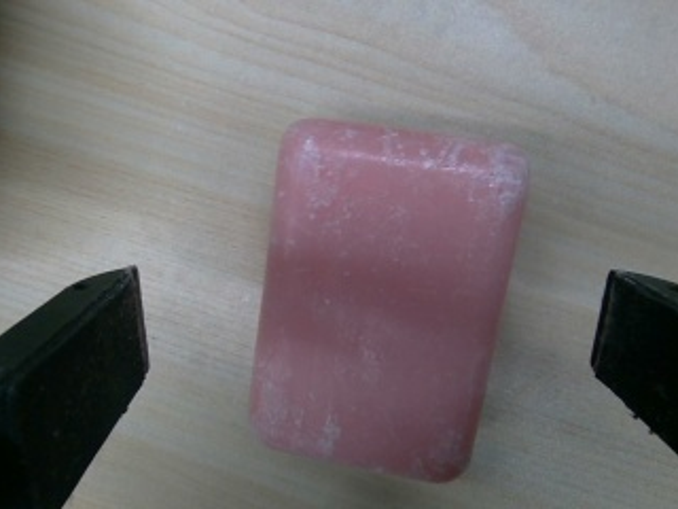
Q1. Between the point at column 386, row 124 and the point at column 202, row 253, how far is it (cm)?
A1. 6.3 centimetres

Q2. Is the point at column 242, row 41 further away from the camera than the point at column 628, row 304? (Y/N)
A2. Y

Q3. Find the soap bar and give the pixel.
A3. column 390, row 304

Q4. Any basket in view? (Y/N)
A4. N

